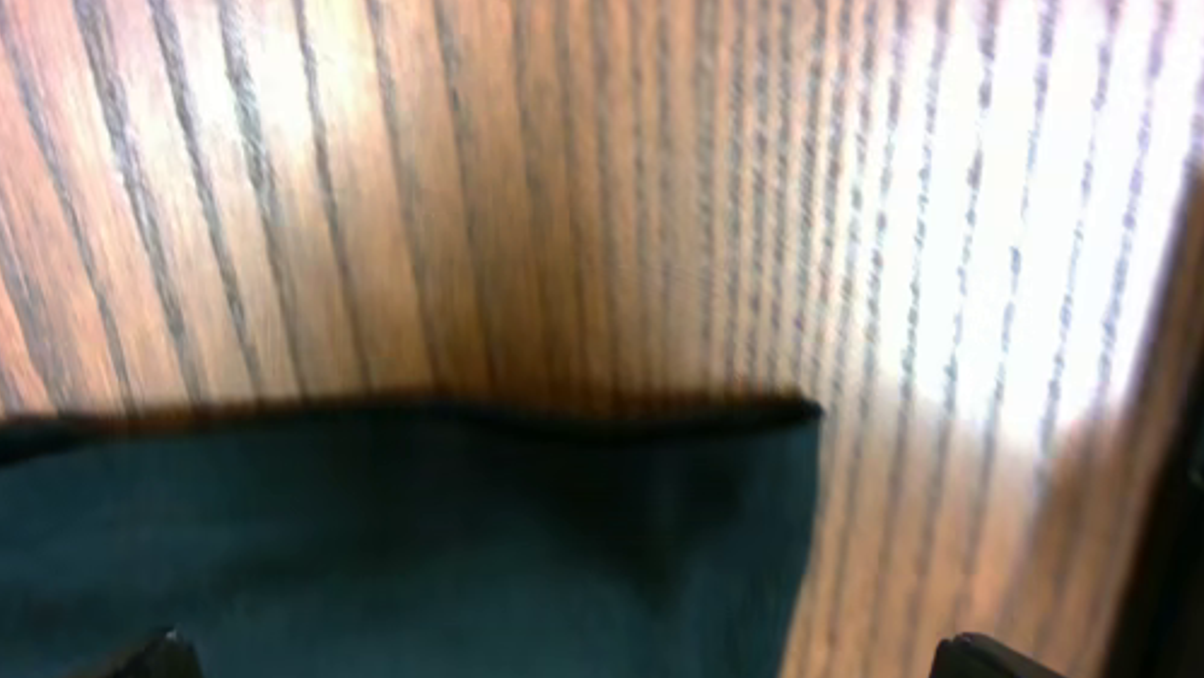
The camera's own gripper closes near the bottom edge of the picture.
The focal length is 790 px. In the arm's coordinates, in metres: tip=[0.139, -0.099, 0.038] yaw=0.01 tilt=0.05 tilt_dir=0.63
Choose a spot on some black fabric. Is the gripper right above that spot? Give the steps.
Black fabric: at (476, 592)
Going straight down, the gripper lands at: (552, 476)
Gap right in the picture ≈ -0.014 m
Gap up in the picture ≈ -0.026 m
Picture right, in the arm's axes = (cos(yaw), sin(yaw)) = (cos(0.01), sin(0.01)) = (1.000, 0.010)
Picture up, in the arm's axes = (-sin(yaw), cos(yaw)) = (-0.010, 1.000)
Move = gap right × picture right + gap up × picture up = -0.014 × (1.000, 0.010) + (-0.026) × (-0.010, 1.000) = (-0.014, -0.026) m
New position = tip + move = (0.139, -0.099) + (-0.014, -0.026) = (0.125, -0.125) m
Distance to move = √((-0.014)² + (-0.026)²) = 0.030 m
Lined up (within 0.02 m)? 0.030 ≥ 0.02, so no
